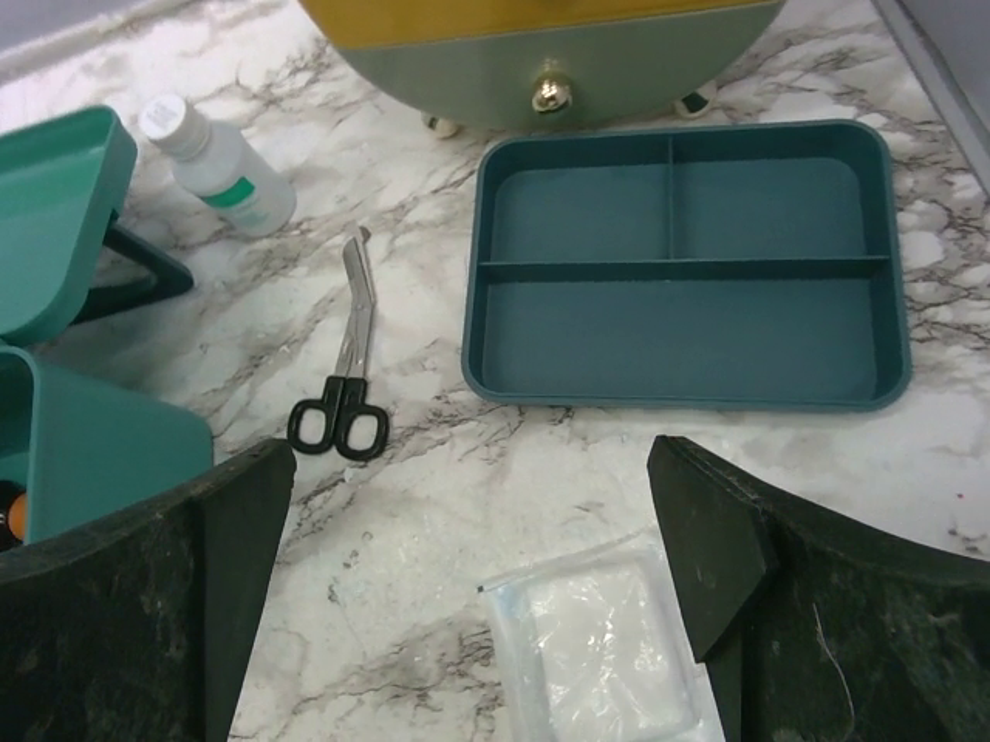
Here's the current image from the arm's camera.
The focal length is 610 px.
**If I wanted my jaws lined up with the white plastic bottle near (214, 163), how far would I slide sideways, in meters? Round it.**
0.15 to the left

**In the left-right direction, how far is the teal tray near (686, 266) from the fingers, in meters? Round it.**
0.11 to the right

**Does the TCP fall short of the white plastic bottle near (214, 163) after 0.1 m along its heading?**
Yes.

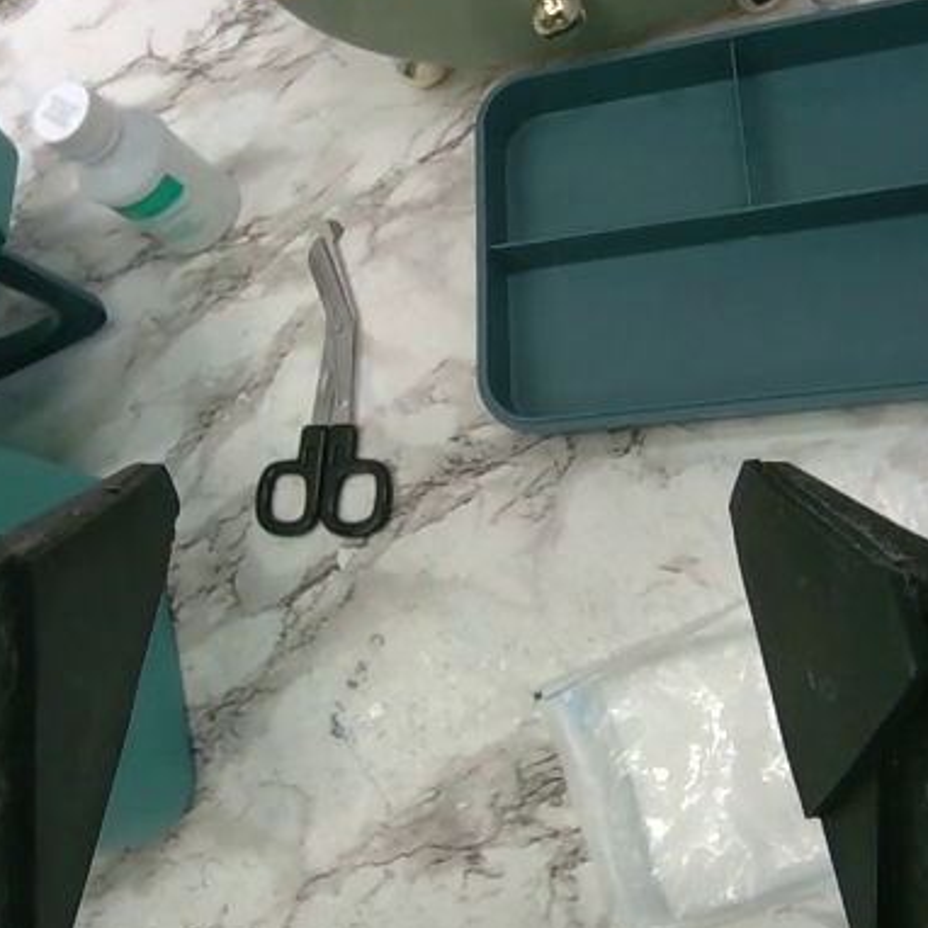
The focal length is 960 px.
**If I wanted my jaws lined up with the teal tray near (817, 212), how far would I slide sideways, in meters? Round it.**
0.13 to the right

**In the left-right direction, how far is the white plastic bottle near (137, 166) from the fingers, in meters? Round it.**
0.14 to the left

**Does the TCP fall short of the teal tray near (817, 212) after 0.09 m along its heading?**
Yes.

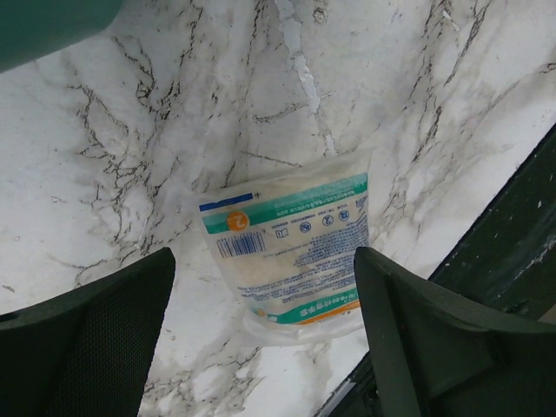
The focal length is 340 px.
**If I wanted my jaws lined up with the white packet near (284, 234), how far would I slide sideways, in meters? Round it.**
0.01 to the right

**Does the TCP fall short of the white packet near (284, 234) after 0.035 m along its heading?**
No.

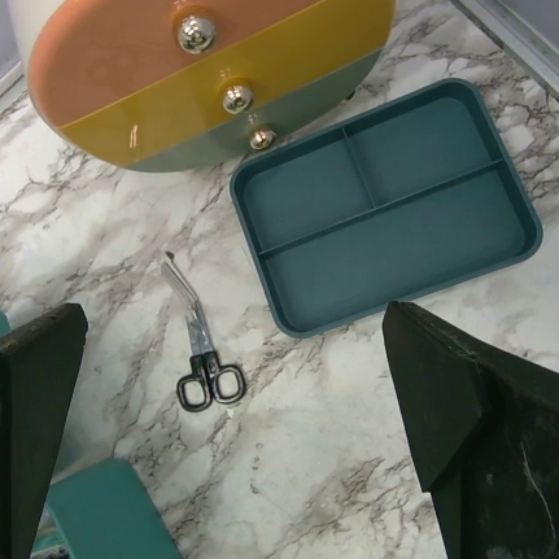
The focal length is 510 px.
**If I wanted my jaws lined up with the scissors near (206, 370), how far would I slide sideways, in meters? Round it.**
0.04 to the left

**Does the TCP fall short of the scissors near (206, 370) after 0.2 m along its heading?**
No.

